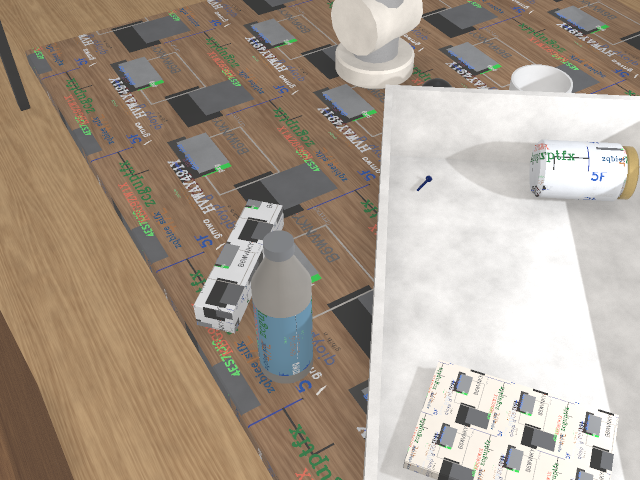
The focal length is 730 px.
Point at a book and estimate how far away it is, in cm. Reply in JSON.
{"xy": [507, 432], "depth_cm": 75.4}
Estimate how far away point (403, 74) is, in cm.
122.0
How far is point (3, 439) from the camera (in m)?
0.782
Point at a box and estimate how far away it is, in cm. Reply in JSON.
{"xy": [237, 267], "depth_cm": 89.1}
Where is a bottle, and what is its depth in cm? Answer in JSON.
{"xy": [283, 311], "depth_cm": 72.7}
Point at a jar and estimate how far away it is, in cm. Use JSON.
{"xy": [583, 170], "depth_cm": 96.8}
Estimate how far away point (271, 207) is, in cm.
96.6
